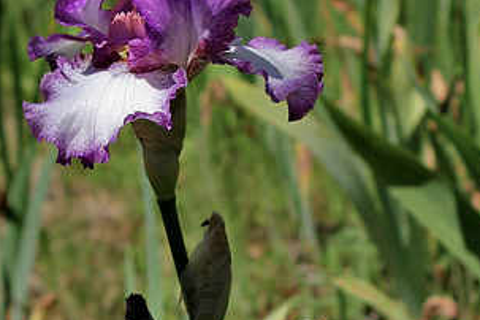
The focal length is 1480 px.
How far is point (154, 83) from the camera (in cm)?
63.5
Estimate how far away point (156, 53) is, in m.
0.641
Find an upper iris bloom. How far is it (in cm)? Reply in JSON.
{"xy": [148, 37], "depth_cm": 63.8}
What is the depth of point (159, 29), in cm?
63.4
